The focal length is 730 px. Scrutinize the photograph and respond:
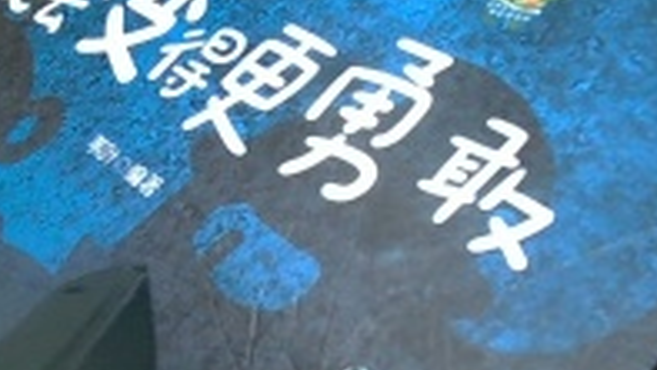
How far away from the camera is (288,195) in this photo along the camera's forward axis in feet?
0.360

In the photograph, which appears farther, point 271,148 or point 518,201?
point 271,148

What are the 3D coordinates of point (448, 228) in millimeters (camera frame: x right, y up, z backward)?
(16, -6, -96)

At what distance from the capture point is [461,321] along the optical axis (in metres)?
0.087

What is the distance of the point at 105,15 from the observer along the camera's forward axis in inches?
6.77

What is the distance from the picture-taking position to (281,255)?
101 millimetres

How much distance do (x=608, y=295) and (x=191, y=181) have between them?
0.067 meters

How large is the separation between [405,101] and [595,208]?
38mm

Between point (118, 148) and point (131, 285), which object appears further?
point (118, 148)

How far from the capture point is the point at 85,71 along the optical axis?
0.159 m

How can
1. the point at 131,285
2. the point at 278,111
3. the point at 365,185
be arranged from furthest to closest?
the point at 278,111 → the point at 365,185 → the point at 131,285

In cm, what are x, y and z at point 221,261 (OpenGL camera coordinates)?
(-1.5, -1.1, -10.3)

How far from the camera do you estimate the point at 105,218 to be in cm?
12.0

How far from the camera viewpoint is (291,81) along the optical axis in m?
0.132

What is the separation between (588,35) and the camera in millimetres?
117

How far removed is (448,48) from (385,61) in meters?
0.011

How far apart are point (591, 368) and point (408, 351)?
21mm

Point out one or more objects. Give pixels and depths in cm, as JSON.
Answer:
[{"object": "cover", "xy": [325, 78], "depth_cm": 13.0}]
